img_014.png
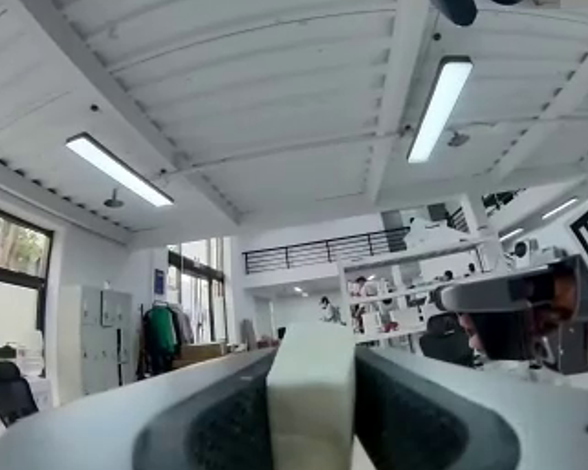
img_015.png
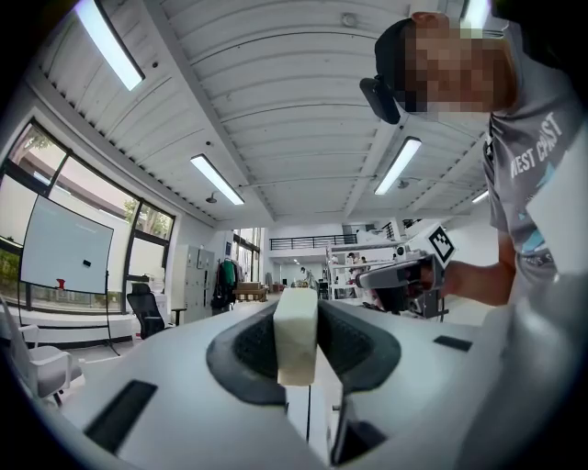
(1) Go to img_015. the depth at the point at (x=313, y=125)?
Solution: About 1.39 m
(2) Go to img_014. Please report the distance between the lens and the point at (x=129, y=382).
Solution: About 3.15 m
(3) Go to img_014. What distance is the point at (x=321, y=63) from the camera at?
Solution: About 1.67 m
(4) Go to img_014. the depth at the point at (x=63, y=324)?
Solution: About 2.64 m
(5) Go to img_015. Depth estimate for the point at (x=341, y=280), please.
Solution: About 2.75 m
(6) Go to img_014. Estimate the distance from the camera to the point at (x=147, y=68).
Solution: About 1.53 m
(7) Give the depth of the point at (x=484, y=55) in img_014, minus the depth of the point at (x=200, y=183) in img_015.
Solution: -0.65 m
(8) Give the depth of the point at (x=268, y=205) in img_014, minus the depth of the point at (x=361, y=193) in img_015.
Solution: 1.44 m
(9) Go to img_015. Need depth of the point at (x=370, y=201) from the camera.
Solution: About 3.11 m
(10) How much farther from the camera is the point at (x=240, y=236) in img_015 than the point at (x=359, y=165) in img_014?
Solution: 1.69 m
